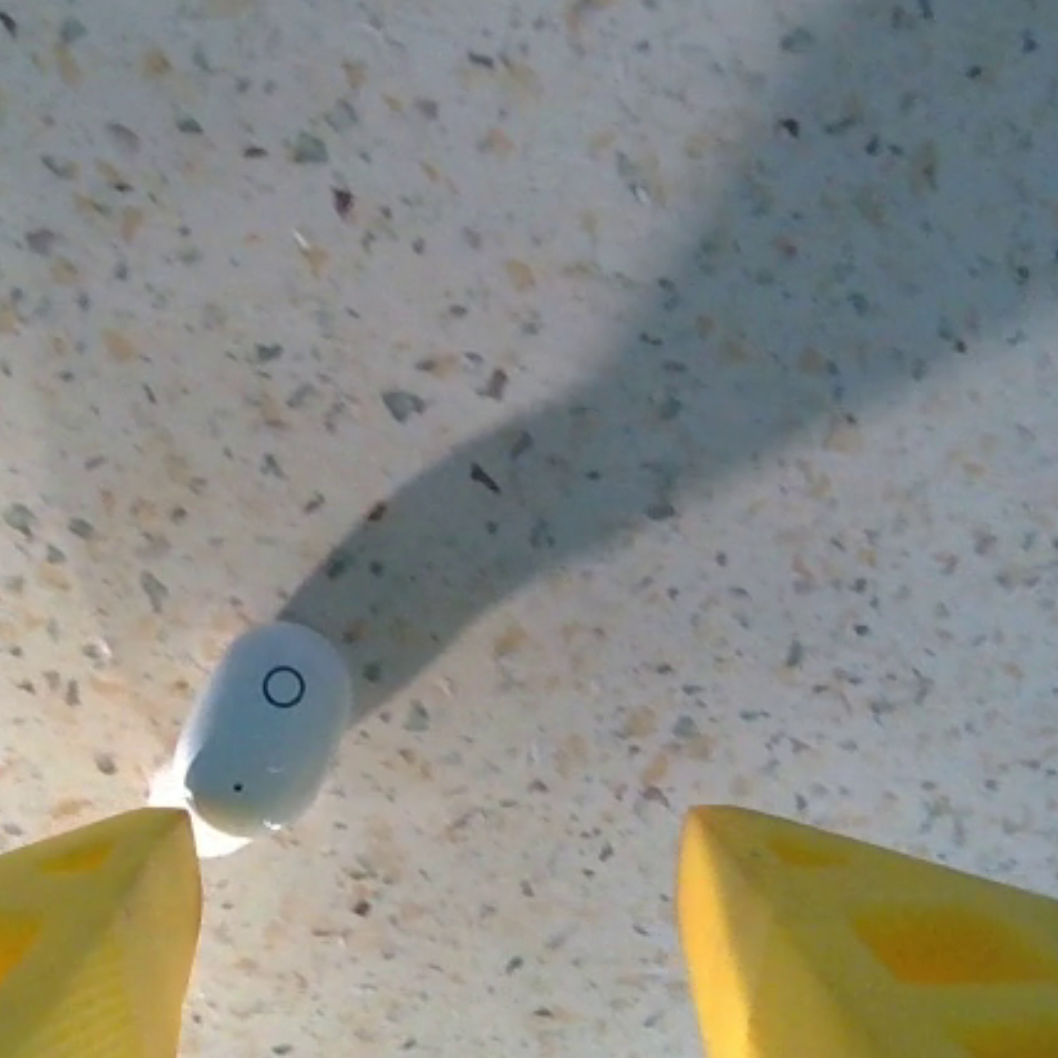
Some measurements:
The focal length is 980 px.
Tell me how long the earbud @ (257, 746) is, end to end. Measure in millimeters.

22 millimeters

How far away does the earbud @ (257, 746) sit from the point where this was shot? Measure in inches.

4 inches

